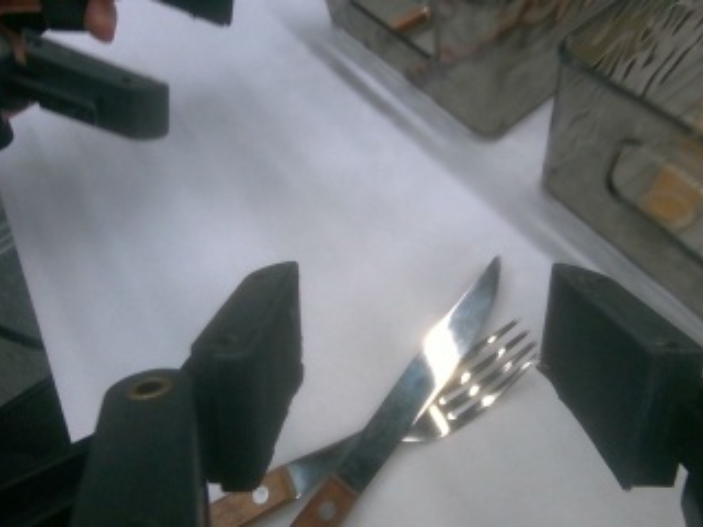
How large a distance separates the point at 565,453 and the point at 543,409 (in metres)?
0.02

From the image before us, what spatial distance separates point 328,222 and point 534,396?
123mm

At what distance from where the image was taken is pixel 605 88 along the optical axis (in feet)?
0.48

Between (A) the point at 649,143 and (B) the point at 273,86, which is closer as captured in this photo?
(A) the point at 649,143

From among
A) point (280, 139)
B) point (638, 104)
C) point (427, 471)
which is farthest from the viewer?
point (280, 139)

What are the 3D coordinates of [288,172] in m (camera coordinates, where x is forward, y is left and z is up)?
(0.258, 0.033, 0.049)

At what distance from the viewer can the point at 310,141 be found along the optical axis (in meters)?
0.26

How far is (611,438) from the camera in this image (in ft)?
0.25

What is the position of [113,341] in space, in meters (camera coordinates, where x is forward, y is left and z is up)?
(0.233, 0.113, -0.037)

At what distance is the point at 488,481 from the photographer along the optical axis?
0.558 feet

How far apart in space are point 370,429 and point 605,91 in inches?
5.54

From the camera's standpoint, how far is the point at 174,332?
0.23 meters

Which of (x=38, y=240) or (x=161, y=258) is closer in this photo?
(x=161, y=258)

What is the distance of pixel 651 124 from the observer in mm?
138

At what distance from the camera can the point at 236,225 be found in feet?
0.82

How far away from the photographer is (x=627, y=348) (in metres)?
0.07

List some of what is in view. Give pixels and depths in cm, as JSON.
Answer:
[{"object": "knife blade", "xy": [442, 348], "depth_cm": 18.7}, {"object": "fork tines", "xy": [497, 352], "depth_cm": 18.9}]

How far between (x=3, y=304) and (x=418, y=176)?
4.046 ft
